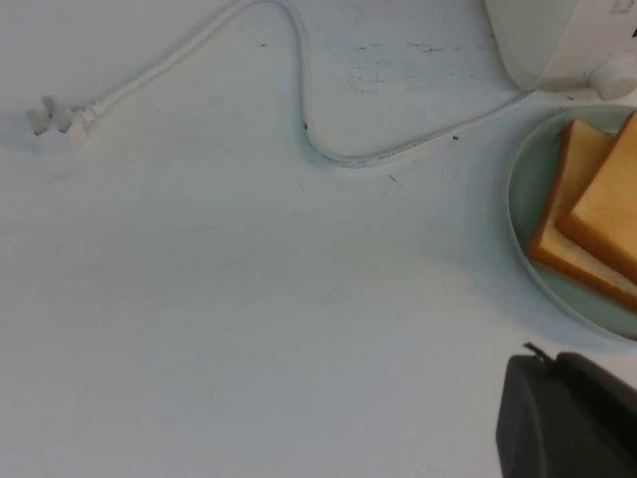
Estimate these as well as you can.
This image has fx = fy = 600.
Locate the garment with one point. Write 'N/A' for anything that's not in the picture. N/A
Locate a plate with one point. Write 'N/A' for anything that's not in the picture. (531, 198)
